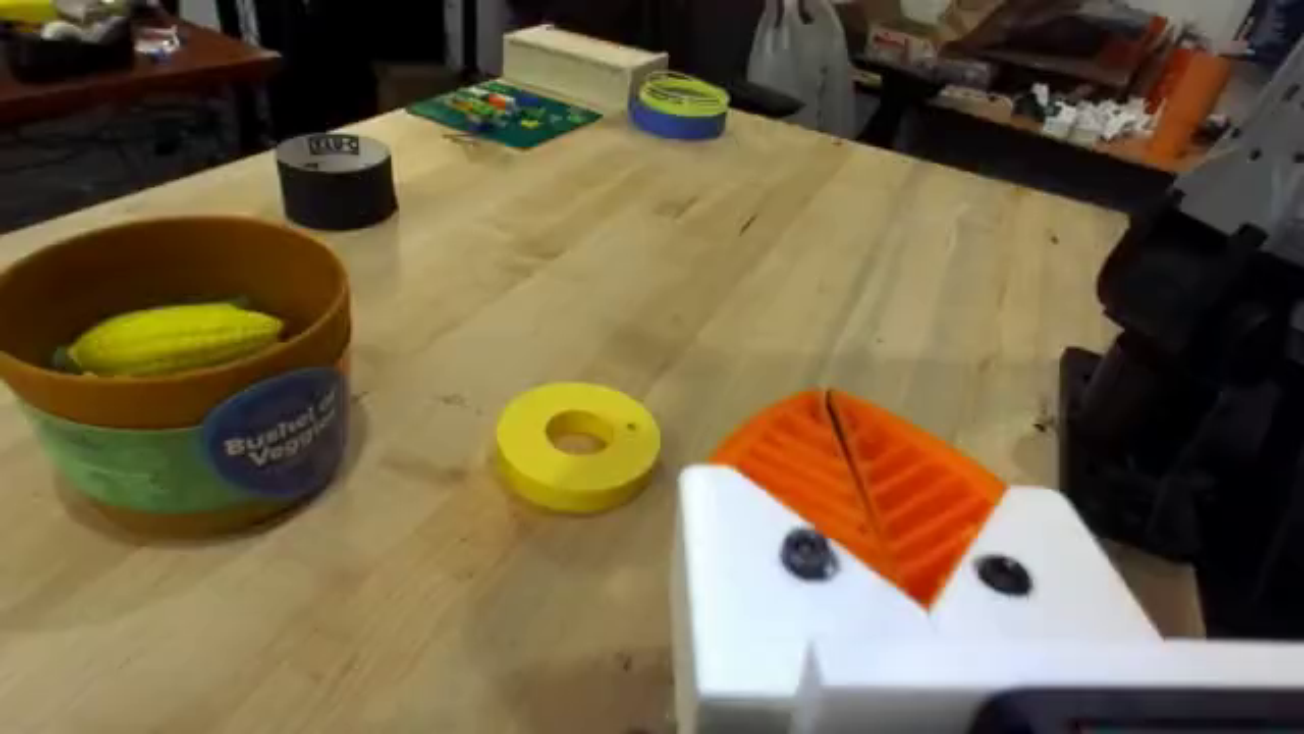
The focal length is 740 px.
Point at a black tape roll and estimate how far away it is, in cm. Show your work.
Location: (335, 182)
Edge pixels: (282, 188), (391, 174)
Size in the image = sqrt((391 - 282)^2 + (188 - 174)^2) = 110 px
Real size ≈ 8.1 cm
Depth = focal length * real size / size in the image = 740 * 8.1 / 110 = 54.5 cm
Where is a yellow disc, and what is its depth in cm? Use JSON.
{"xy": [577, 441], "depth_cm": 41.6}
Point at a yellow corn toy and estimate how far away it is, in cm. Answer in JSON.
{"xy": [176, 335], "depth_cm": 33.7}
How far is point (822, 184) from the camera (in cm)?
79.6
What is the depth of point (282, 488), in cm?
33.4
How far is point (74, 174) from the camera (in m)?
2.555
